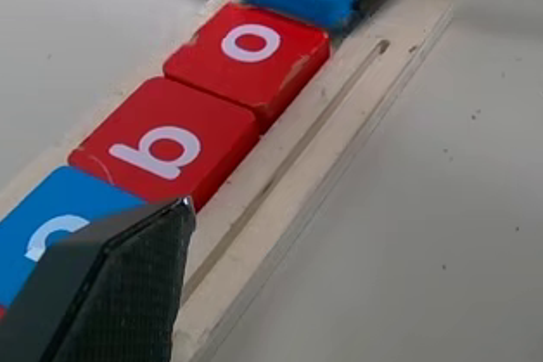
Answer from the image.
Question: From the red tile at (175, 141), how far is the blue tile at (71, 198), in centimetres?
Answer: 2.4 centimetres.

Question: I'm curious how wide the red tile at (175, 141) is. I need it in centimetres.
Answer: 2.9 centimetres.

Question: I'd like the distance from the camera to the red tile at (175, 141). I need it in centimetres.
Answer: 14.3 centimetres.

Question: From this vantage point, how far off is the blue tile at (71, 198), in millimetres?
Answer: 132 millimetres.

